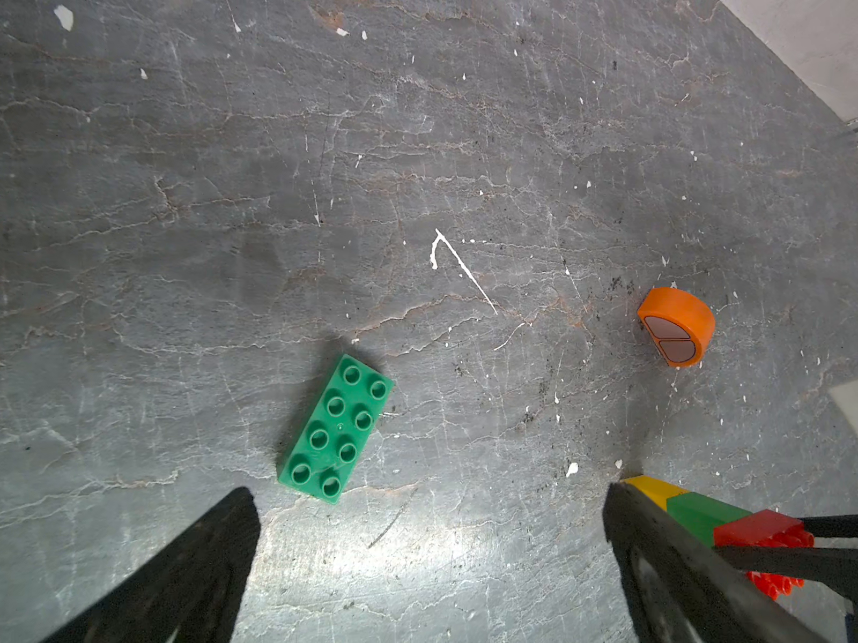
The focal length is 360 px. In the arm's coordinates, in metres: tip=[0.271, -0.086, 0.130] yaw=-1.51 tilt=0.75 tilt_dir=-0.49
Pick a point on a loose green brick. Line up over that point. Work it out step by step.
Loose green brick: pixel (335, 426)
Where the gripper would land: (350, 442)
Offset right in the image ≈ -0.008 m
Offset up in the image ≈ 0.007 m
Image right, in the arm's axes = (cos(yaw), sin(yaw)) = (cos(-1.51), sin(-1.51)) = (0.061, -0.998)
Image up, in the arm's axes = (-sin(yaw), cos(yaw)) = (0.998, 0.061)
Move = offset right × image right + offset up × image up = -0.008 × (0.061, -0.998) + 0.007 × (0.998, 0.061) = (0.006, 0.008) m
Target = tip + move = (0.271, -0.086) + (0.006, 0.008) = (0.277, -0.078) m
Length of the move = √(0.006² + 0.008²) = 0.010 m
Lined up before moving (within 0.02 m)? 0.010 < 0.02, so yes
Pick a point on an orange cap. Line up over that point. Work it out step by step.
Orange cap: pixel (677, 327)
Where the gripper would land: (350, 442)
Offset right in the image ≈ 0.268 m
Offset up in the image ≈ 0.064 m
Image right, in the arm's axes = (cos(yaw), sin(yaw)) = (cos(-1.51), sin(-1.51)) = (0.061, -0.998)
Image up, in the arm's axes = (-sin(yaw), cos(yaw)) = (0.998, 0.061)
Move = offset right × image right + offset up × image up = 0.268 × (0.061, -0.998) + 0.064 × (0.998, 0.061) = (0.080, -0.264) m
Target = tip + move = (0.271, -0.086) + (0.080, -0.264) = (0.351, -0.350) m
Length of the move = √(0.080² + (-0.264)²) = 0.276 m
Lined up before moving (within 0.02 m)? 0.276 ≥ 0.02, so no
